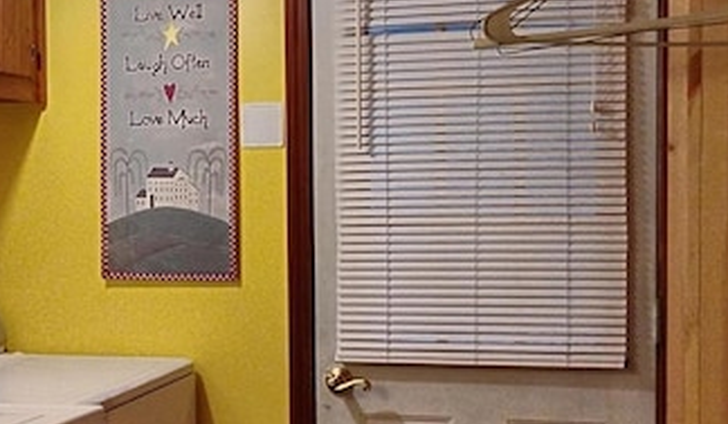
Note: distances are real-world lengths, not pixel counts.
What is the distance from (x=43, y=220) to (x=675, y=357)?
185 cm

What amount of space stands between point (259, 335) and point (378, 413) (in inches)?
14.4

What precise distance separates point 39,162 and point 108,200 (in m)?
0.23

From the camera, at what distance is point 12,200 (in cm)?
313

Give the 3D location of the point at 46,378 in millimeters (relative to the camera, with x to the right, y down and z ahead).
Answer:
(-752, 393, 2720)

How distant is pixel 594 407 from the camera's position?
9.25 ft

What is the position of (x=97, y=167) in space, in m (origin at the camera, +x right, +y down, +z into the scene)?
(-0.71, -0.12, 3.08)

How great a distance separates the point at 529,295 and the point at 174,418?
0.92 metres

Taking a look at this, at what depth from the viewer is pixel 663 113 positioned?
276 centimetres

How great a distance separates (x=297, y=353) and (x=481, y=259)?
53 cm

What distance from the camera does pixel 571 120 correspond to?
281cm

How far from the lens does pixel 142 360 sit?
2.99 meters

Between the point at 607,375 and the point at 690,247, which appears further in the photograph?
the point at 607,375

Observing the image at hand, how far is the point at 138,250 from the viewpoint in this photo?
3047 mm

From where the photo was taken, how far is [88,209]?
3.09 metres

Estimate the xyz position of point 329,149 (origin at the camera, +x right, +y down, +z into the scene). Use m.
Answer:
(-0.09, -0.16, 2.95)

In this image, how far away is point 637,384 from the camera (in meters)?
2.80

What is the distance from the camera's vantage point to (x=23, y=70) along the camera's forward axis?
2998 mm

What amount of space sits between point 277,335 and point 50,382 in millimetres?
605

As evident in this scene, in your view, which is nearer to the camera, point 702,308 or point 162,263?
point 702,308

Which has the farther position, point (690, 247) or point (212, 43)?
point (212, 43)
